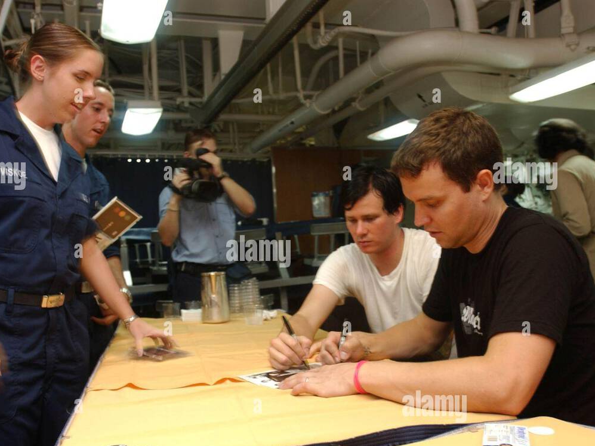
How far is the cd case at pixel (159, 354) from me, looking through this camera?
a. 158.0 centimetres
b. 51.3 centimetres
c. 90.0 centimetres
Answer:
a. 158.0 centimetres
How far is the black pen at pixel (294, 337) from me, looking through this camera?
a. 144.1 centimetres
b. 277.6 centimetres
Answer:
a. 144.1 centimetres
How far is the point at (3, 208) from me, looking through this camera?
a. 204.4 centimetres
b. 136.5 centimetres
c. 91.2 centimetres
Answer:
b. 136.5 centimetres
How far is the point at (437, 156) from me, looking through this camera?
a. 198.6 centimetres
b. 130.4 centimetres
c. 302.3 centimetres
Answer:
b. 130.4 centimetres
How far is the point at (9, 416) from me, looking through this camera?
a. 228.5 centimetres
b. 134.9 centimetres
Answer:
b. 134.9 centimetres
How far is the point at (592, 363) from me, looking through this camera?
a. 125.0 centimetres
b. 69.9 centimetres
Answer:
a. 125.0 centimetres
